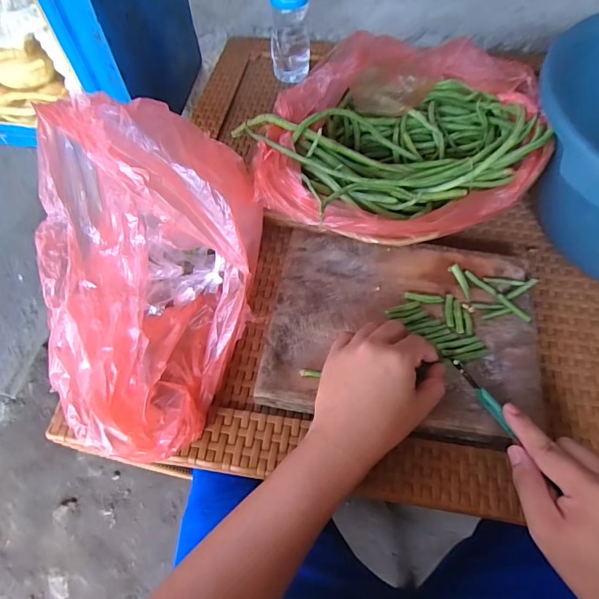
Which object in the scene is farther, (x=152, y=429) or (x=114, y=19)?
(x=114, y=19)

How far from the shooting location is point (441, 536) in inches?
38.93

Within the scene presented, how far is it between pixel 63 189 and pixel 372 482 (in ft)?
1.360

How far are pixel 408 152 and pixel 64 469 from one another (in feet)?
3.874

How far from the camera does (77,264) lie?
0.394 meters

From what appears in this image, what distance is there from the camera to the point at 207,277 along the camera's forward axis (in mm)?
446

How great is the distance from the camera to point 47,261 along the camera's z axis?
0.389 m

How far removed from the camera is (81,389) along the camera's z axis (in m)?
0.378

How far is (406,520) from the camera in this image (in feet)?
3.340

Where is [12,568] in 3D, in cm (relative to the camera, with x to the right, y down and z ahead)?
(-71.3, 66.8, 100.4)

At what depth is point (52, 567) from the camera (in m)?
1.000

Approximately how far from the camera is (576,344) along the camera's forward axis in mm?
469

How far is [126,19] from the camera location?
1.907 feet

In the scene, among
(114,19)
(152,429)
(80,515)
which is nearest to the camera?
(152,429)

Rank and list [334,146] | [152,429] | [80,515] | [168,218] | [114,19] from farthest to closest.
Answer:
[80,515], [114,19], [334,146], [152,429], [168,218]

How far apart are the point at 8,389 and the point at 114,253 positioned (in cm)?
108.7

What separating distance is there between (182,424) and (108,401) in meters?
0.073

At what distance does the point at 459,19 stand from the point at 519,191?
507 mm

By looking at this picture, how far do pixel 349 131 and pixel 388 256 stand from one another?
0.188m

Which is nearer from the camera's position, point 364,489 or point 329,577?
point 364,489

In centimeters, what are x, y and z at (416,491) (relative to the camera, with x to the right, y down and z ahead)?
(11.2, 18.5, 38.9)

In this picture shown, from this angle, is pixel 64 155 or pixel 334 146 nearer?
pixel 64 155

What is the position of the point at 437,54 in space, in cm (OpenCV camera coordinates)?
(17.6, -31.3, 51.6)
